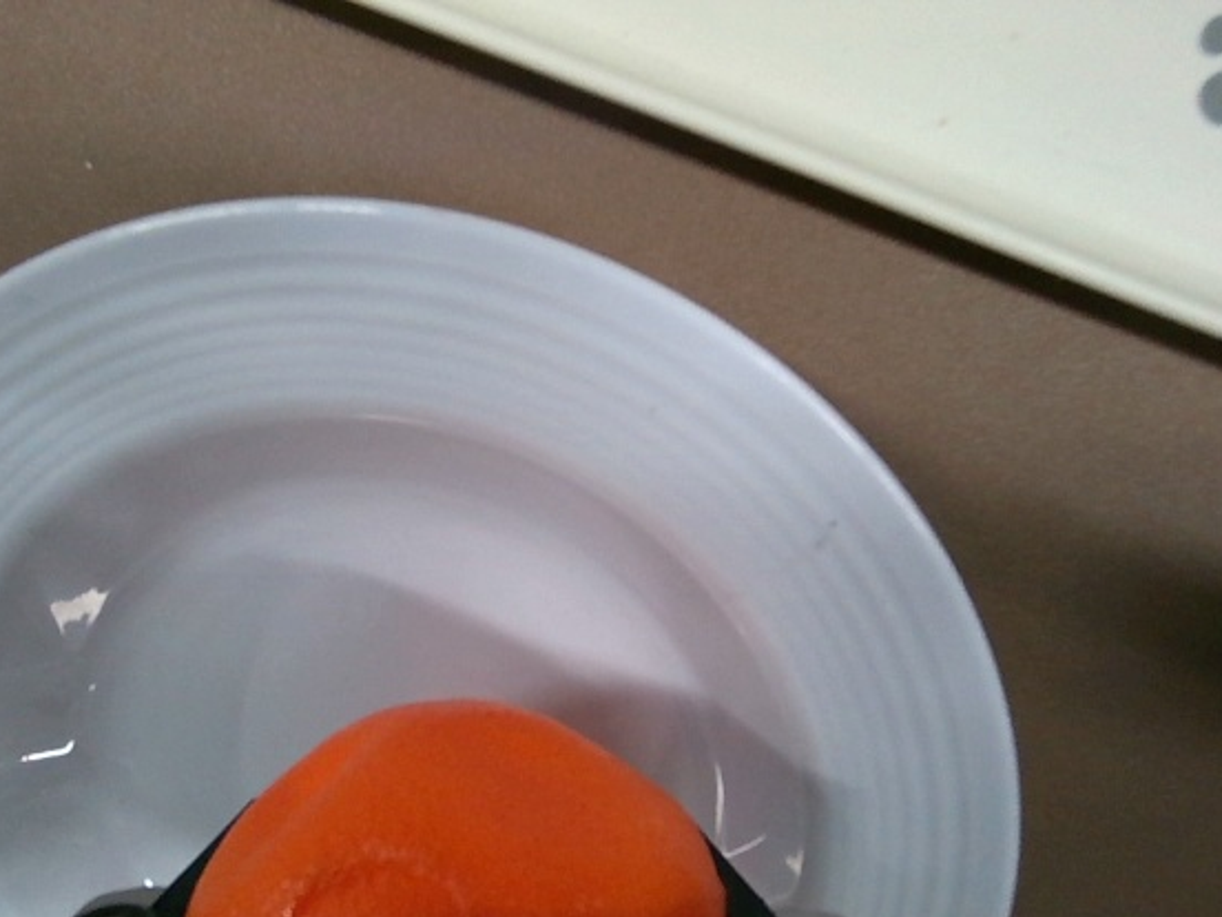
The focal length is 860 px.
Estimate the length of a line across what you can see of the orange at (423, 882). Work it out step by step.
Actual size ≈ 6.7 cm
Opposite edges: (198, 882), (720, 882)
Apparent size = 720 - 198 = 522 px
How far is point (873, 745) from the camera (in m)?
0.14
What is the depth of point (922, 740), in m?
0.13
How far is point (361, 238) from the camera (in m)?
0.12
